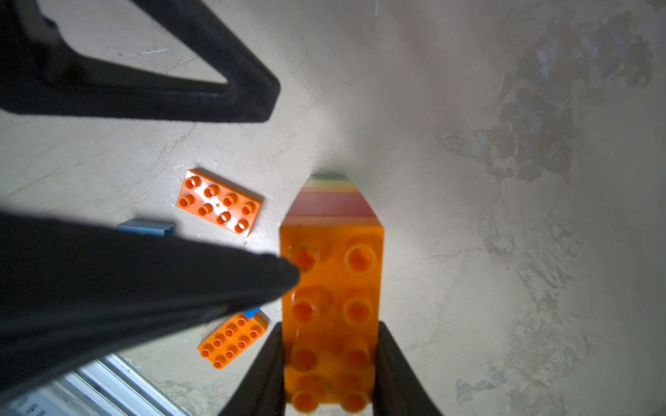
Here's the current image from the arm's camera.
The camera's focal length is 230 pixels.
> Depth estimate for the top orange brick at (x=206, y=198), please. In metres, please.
Approximately 0.19 metres.
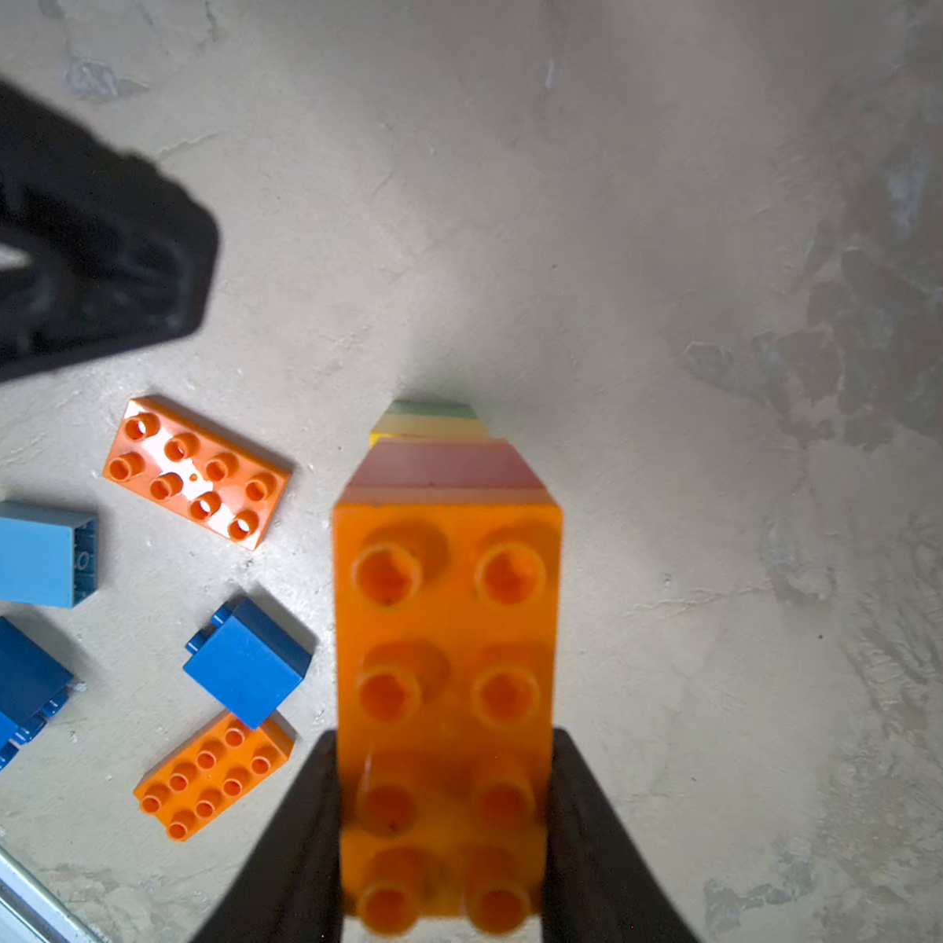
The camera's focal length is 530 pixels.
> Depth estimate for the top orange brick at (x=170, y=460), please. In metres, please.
Approximately 0.20 metres.
